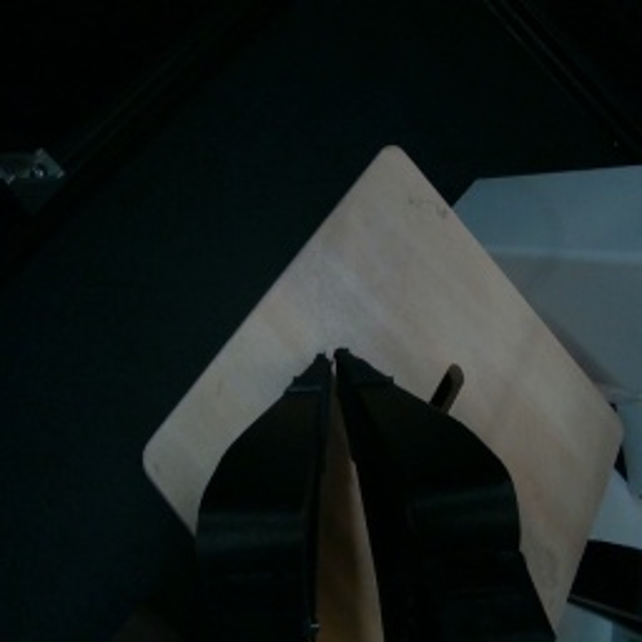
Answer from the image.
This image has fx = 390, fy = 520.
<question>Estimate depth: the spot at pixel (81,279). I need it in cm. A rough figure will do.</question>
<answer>24 cm</answer>
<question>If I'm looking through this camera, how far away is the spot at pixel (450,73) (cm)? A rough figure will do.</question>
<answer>33 cm</answer>
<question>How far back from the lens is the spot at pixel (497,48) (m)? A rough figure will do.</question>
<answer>0.35 m</answer>
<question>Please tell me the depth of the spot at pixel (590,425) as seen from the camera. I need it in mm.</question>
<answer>163 mm</answer>
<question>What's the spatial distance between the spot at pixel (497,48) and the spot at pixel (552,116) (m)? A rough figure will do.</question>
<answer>0.07 m</answer>
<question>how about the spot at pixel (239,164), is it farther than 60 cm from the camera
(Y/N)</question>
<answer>N</answer>
